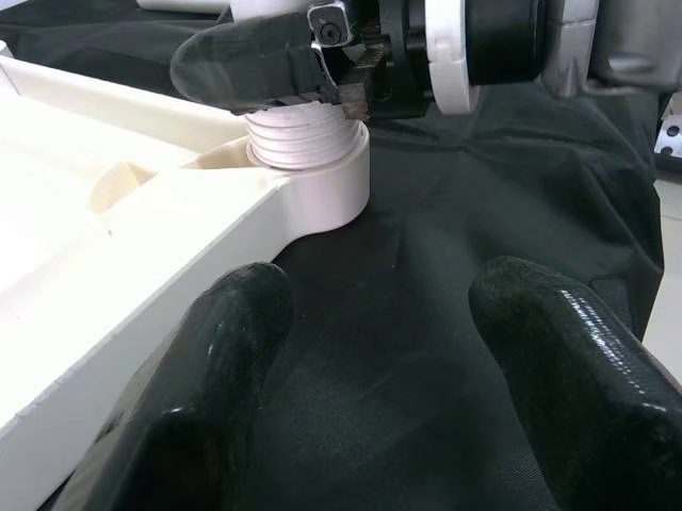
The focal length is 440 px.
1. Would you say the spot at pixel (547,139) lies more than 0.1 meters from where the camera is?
yes
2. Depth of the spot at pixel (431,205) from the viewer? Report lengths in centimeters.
approx. 21.8 centimeters
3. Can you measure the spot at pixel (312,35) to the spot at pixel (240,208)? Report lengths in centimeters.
approx. 6.9 centimeters
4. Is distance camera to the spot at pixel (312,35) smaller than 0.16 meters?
yes
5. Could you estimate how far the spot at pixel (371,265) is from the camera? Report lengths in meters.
approx. 0.194 meters
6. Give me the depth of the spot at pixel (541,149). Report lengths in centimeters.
approx. 24.3 centimeters
